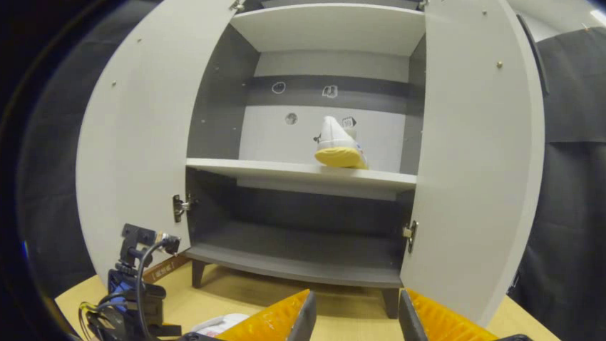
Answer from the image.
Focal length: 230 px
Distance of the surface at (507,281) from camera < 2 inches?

no

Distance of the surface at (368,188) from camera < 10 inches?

no

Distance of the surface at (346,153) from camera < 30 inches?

yes

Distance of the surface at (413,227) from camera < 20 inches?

yes

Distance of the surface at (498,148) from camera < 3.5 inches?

no

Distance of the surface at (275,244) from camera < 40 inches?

yes

